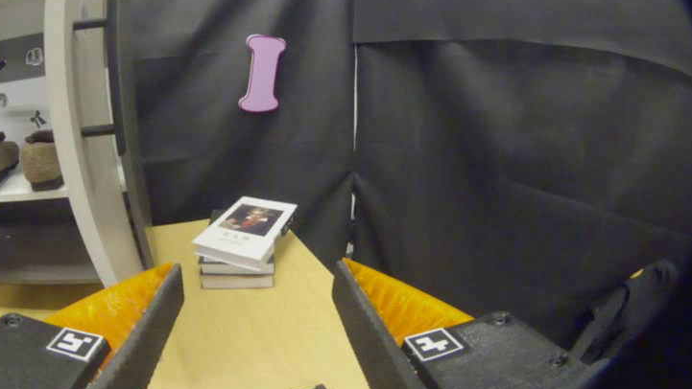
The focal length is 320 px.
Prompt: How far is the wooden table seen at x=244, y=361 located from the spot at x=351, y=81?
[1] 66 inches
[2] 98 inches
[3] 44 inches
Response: 3

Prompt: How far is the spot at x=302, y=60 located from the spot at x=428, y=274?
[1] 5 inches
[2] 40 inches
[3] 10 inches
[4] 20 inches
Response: 2

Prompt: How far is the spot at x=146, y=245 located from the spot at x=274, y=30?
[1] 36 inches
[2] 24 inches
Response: 1

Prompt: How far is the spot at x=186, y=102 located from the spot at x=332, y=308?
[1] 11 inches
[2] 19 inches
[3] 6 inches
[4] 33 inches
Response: 4

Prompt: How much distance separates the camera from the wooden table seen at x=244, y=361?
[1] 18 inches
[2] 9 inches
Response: 1

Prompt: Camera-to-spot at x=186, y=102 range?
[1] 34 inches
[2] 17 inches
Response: 1

